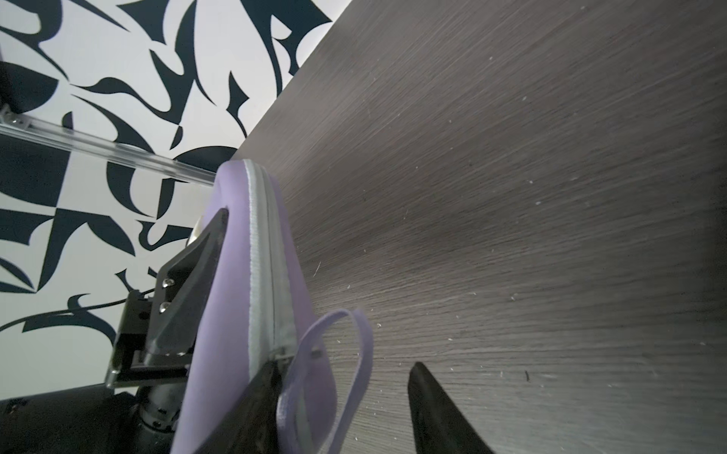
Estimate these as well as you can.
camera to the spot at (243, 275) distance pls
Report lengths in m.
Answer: 0.103 m.
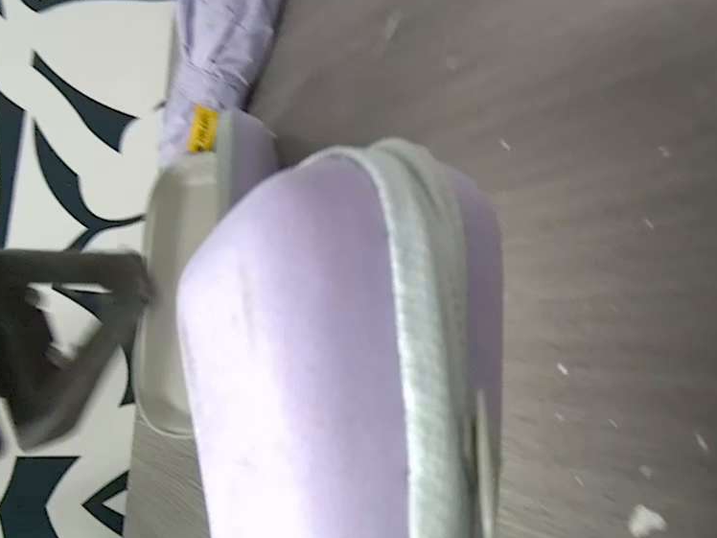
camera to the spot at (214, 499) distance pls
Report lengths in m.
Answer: 0.109 m.
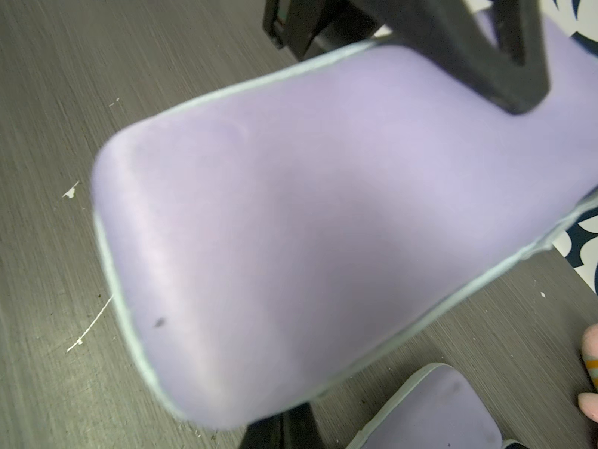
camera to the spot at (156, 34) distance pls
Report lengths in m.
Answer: 0.370 m.
